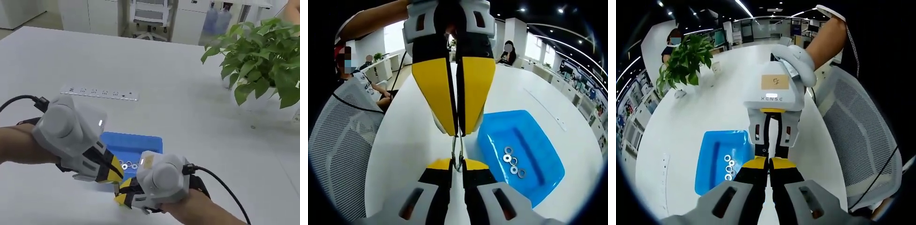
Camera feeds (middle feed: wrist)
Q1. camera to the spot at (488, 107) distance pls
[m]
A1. around 0.274 metres

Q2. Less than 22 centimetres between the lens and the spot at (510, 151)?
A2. yes

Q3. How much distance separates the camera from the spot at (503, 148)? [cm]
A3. around 17.3 centimetres

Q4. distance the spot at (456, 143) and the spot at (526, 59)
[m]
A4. around 5.179 metres

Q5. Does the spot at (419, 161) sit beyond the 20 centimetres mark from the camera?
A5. no

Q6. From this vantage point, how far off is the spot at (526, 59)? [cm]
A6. around 332.7 centimetres

